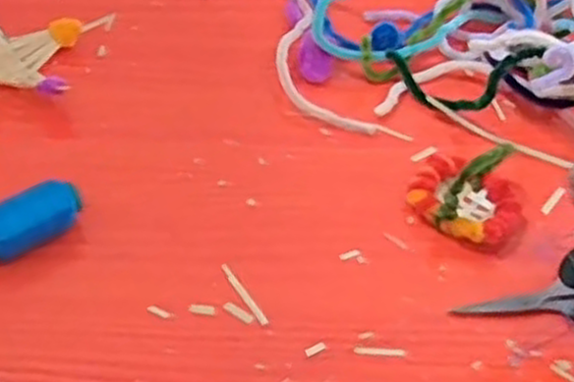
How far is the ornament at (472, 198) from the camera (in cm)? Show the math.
Opposite edges: (405, 198), (521, 198)
Physical span ≈ 6.5 cm
Apparent span = 521 - 405 = 116 px
Focal length ≈ 780 px
Distance from the camera = focal length · physical span / apparent span = 780 · 6.5 / 116 = 43.7 cm
